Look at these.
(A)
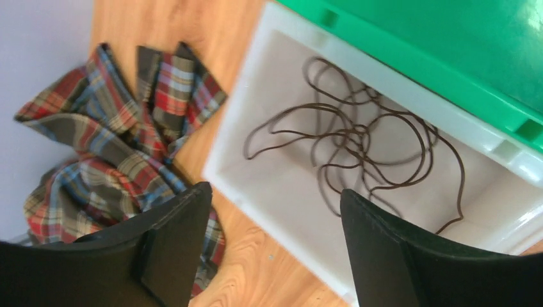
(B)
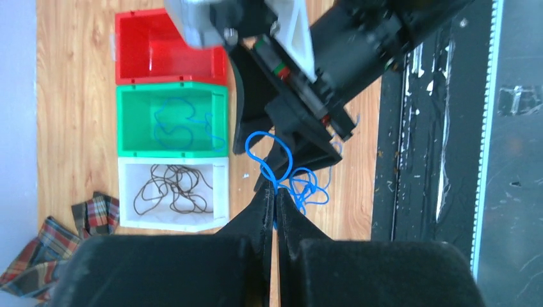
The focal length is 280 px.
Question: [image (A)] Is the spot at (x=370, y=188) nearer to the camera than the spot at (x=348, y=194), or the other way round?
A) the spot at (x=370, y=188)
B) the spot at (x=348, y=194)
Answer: B

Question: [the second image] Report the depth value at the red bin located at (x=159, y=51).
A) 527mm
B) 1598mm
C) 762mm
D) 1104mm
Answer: A

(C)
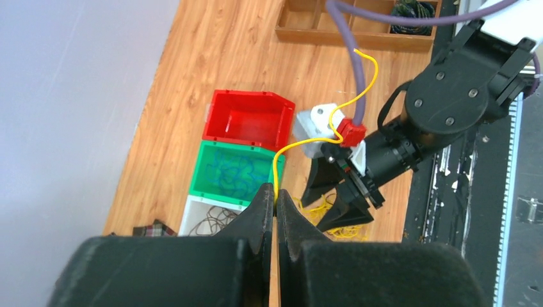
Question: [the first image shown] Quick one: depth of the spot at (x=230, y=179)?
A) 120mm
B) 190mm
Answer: B

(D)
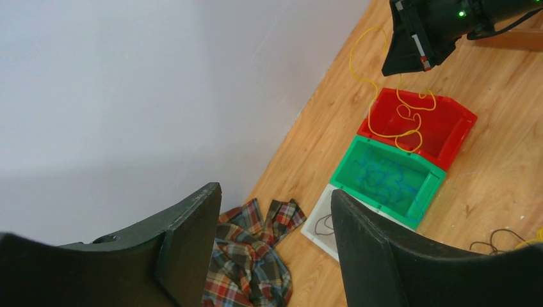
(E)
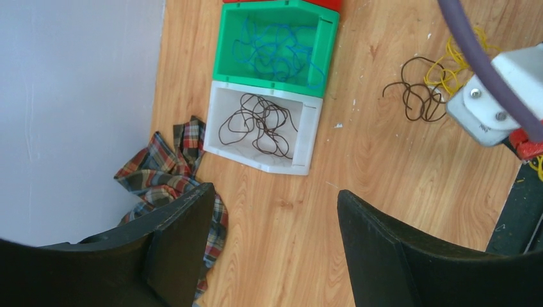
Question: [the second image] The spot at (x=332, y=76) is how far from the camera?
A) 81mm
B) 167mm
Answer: B

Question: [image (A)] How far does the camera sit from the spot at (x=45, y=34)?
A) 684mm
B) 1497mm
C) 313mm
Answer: C

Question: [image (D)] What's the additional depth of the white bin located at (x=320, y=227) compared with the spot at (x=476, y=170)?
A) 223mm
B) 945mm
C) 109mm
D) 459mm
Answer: C

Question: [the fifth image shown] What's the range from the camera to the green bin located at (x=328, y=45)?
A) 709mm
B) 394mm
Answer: B

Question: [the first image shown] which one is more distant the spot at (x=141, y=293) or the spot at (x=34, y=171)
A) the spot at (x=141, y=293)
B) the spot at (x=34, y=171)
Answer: B

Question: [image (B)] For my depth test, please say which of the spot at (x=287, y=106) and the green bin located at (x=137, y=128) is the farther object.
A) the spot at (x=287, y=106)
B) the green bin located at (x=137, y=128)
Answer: B

